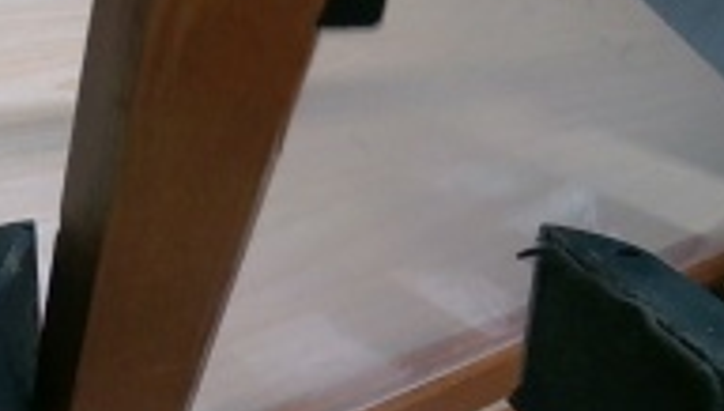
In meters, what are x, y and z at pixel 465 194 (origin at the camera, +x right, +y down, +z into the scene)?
(0.013, -0.001, 0.115)

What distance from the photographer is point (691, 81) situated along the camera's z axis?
15.8 cm

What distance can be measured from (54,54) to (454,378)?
0.576 ft

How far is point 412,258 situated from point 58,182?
0.492ft

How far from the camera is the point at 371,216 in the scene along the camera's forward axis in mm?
98

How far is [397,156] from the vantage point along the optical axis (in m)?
0.094

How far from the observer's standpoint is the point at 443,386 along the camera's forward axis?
0.169 m

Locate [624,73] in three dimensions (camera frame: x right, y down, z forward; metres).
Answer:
(0.037, -0.019, 0.129)

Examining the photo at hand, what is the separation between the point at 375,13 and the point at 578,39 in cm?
4.0

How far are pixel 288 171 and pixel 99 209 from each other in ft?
0.068

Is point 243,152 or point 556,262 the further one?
point 556,262

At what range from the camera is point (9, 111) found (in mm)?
239

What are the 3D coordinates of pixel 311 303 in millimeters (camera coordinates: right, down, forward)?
(-6, 12, 100)

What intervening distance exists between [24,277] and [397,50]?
0.148ft

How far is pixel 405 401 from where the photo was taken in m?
0.161

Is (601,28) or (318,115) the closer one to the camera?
(318,115)

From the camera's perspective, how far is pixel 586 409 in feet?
0.283

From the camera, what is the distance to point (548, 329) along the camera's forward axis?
92 millimetres

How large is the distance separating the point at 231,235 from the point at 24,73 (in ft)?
0.673

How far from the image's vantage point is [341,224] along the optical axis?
0.094m
